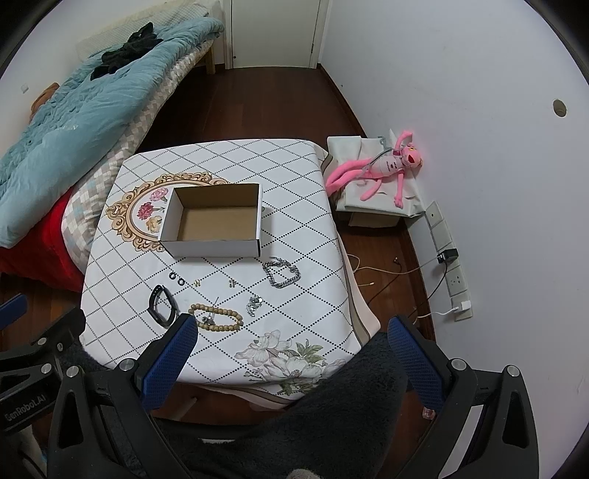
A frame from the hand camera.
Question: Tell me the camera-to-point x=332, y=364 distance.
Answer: 35.1 cm

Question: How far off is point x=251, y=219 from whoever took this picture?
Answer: 45.2 cm

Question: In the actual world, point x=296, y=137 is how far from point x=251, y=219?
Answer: 99.5 cm

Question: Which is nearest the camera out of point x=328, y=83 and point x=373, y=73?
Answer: Point x=373, y=73

